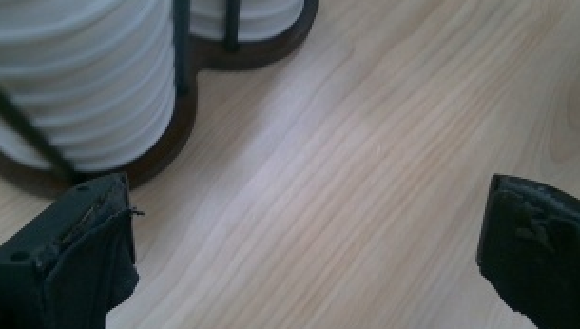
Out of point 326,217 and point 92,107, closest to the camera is point 92,107.
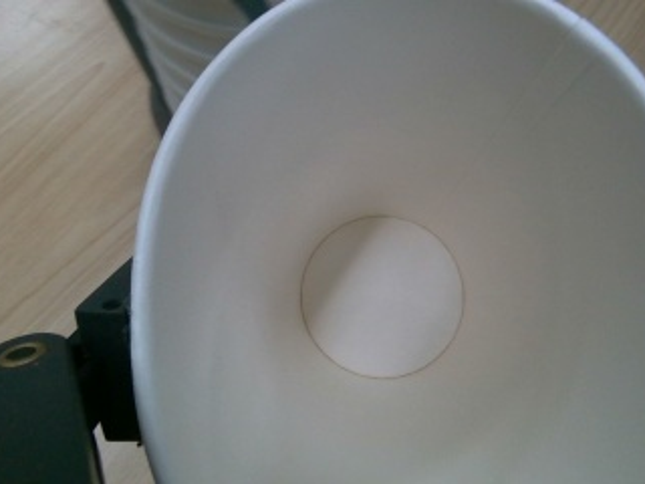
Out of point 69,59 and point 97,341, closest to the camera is point 97,341.
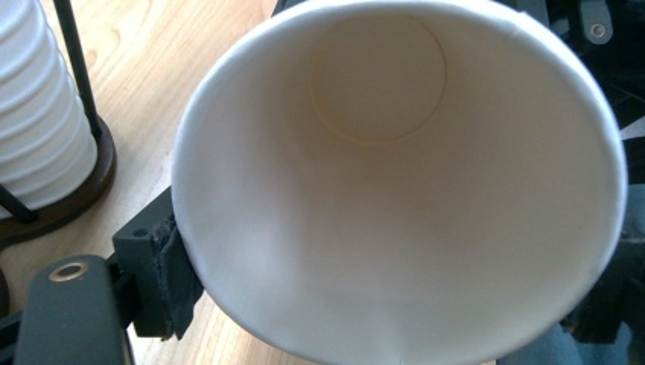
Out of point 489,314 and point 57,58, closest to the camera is point 489,314.
